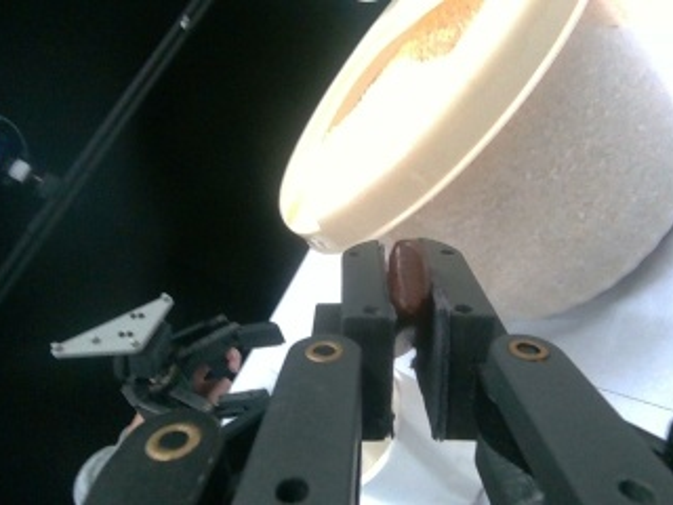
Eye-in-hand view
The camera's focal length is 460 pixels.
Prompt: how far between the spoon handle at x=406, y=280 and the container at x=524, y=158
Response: ~10.5 centimetres

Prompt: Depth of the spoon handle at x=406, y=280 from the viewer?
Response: ~9.3 centimetres

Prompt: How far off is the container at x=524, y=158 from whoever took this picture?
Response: ~17.1 centimetres

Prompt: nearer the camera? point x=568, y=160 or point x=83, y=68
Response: Point x=568, y=160

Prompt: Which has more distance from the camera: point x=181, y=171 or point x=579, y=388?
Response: Point x=181, y=171

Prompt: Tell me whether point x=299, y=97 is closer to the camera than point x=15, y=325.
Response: No

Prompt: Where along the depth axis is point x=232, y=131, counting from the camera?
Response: ~123.9 centimetres

